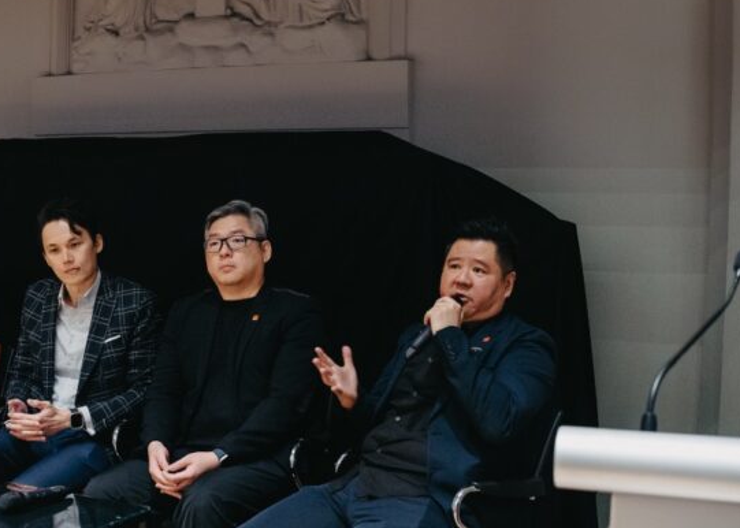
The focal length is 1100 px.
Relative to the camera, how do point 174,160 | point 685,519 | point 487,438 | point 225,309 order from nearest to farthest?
point 685,519 → point 487,438 → point 225,309 → point 174,160

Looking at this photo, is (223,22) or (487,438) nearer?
(487,438)

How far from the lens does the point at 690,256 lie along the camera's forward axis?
3.65 m

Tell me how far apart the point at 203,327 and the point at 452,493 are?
0.91 m

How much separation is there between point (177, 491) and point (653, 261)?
1.76 m

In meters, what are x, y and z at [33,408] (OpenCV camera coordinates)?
(-1.01, 0.43, 3.21)

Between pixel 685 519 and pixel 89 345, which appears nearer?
pixel 685 519

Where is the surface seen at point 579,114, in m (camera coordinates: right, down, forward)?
(0.69, -0.50, 3.76)

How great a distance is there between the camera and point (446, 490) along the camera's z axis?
2612 millimetres

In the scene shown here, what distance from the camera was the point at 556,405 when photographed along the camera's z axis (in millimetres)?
3128

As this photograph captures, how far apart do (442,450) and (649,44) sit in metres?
1.73

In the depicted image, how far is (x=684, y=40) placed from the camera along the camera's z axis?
3.65 m

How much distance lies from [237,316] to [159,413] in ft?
1.16

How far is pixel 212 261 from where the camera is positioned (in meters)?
3.08

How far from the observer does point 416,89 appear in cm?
396

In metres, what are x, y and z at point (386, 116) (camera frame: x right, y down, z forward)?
(0.05, -0.52, 3.94)

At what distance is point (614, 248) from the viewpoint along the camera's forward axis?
3720 millimetres

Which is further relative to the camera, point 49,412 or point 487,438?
point 49,412

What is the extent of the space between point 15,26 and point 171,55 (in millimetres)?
829

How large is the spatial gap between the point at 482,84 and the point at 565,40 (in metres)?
0.31

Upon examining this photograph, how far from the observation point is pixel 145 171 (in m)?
3.84

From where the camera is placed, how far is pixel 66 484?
304cm

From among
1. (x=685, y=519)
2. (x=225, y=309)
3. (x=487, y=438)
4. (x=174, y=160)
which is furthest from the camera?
(x=174, y=160)
